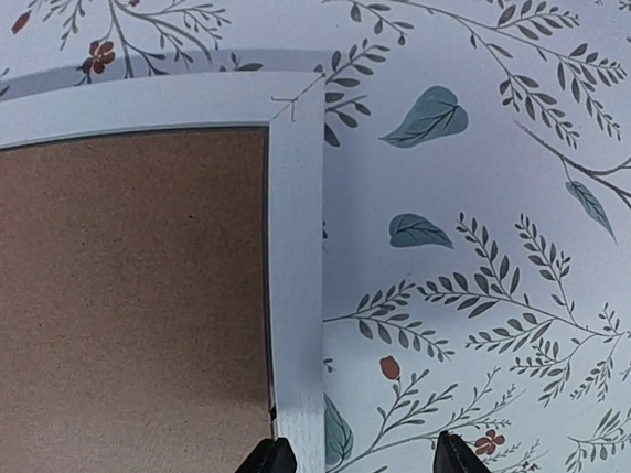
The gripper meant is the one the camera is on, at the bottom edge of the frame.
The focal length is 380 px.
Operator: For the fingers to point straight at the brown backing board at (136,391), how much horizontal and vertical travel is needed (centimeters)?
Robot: left 7 / up 0
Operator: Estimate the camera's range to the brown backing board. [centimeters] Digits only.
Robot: 10
